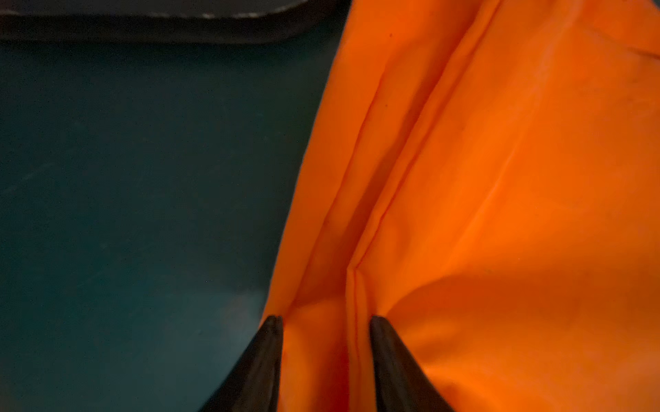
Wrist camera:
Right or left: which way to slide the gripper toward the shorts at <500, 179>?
Right.
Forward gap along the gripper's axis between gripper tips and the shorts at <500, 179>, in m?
0.025m.
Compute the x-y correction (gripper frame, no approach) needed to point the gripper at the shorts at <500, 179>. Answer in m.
0.070m right / 0.053m up.
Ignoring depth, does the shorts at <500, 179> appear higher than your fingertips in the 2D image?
Yes.
